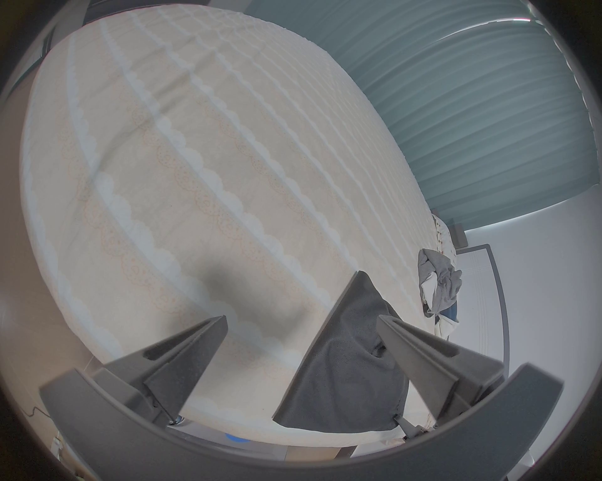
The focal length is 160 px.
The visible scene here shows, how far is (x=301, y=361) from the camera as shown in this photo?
146 mm

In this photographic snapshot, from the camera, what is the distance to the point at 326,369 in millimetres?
150

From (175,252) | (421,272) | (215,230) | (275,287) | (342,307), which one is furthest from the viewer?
(421,272)

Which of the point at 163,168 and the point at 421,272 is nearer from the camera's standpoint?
the point at 163,168

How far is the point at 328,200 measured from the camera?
233mm

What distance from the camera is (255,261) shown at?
0.475ft

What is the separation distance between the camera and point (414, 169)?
4.017ft

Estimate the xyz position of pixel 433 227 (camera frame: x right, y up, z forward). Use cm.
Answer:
(100.5, 10.1, 100.7)

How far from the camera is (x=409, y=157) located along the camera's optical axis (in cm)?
117.8

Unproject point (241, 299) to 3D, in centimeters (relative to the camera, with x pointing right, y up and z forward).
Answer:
(-4.9, -5.0, 12.8)

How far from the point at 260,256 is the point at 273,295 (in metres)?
0.038

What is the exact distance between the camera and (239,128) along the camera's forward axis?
0.536ft

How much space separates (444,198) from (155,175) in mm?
1908

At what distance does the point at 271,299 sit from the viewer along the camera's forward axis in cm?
14.5

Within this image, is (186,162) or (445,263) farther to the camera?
(445,263)

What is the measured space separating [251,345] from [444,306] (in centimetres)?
62.0

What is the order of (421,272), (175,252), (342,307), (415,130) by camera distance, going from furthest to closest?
(415,130), (421,272), (342,307), (175,252)

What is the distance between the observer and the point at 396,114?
1.004m

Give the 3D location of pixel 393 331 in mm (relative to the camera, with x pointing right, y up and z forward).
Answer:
(48, -47, 70)

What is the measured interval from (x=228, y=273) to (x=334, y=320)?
0.416 ft

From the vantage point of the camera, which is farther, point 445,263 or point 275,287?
point 445,263

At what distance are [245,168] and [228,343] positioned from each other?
167 mm

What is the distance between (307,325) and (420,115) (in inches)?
64.36
